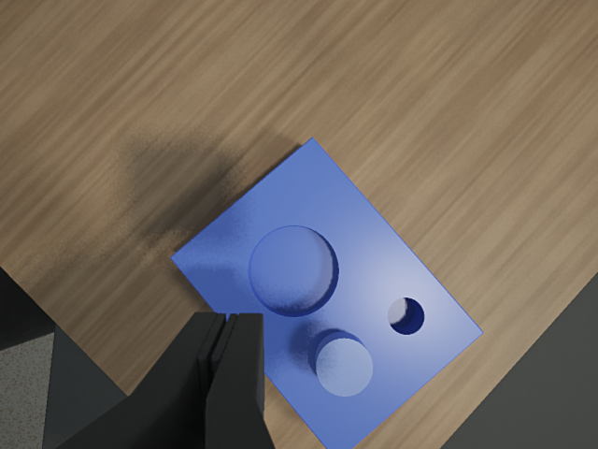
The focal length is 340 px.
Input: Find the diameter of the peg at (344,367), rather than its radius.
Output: 20 mm
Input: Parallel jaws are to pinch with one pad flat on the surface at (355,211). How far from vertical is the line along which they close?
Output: 0 deg
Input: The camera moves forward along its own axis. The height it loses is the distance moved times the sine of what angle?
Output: 86 deg
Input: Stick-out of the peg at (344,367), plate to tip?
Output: 9 mm
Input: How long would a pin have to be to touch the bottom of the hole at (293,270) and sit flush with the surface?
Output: 6 mm
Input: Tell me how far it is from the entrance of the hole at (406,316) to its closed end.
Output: 12 mm
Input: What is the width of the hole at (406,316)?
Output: 14 mm
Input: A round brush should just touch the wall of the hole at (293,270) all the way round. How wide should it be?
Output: 35 mm
